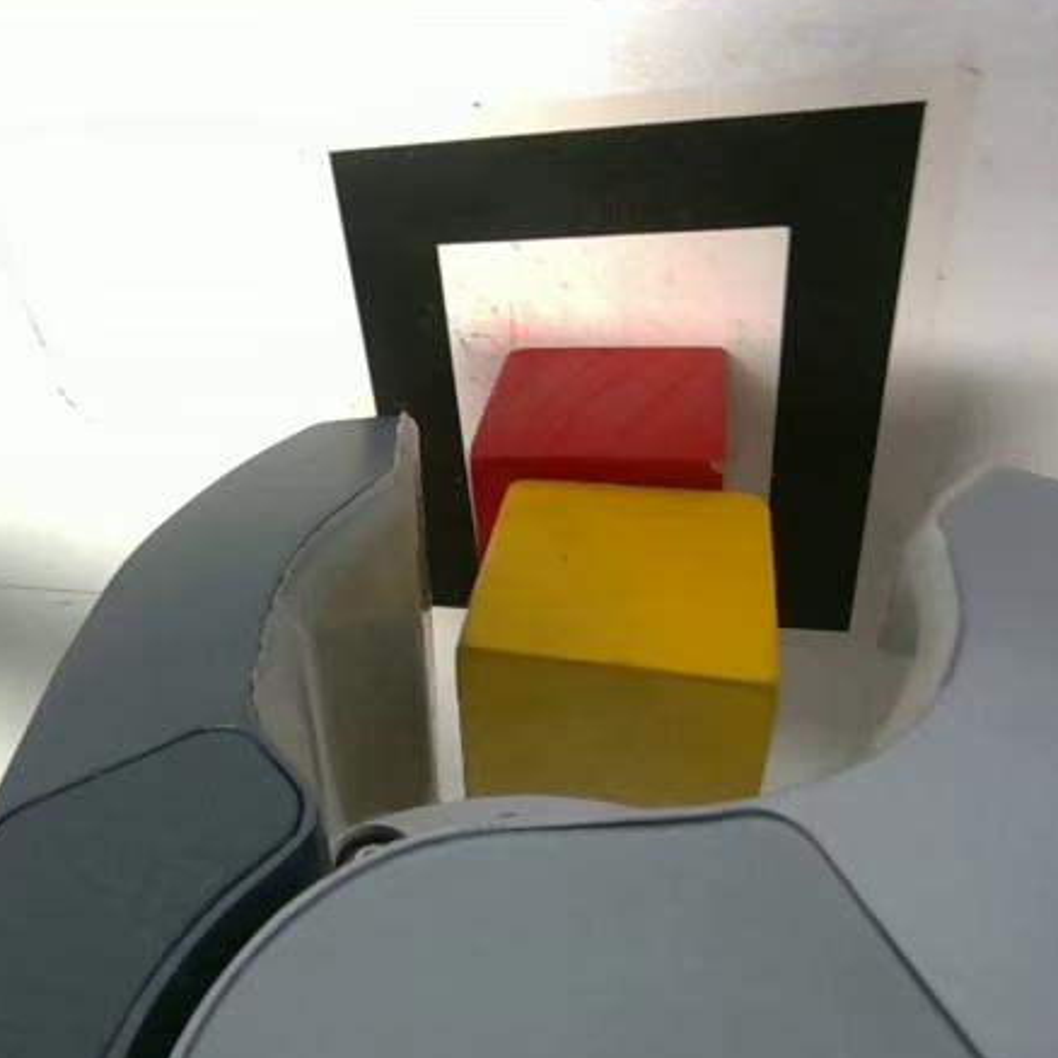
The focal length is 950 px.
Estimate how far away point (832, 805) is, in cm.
6.1
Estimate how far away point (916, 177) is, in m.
0.148
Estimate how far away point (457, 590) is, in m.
0.223
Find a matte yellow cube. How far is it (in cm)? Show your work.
Position in the image: (619, 638)
Edges: (463, 636), (776, 654)
Size in pixels = √((776 − 463)² + (654 − 636)²) = 314 px
Real size ≈ 4.0 cm
Distance from the camera = focal length × real size ÷ size in pixels = 950 × 4.0 ÷ 314 = 12.1 cm
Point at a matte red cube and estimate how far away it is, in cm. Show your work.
Position in the image: (576, 414)
Edges: (471, 451), (724, 443)
Size in pixels = √((724 − 471)² + (451 − 443)²) = 253 px
Real size ≈ 4.0 cm
Distance from the camera = focal length × real size ÷ size in pixels = 950 × 4.0 ÷ 253 = 15.0 cm
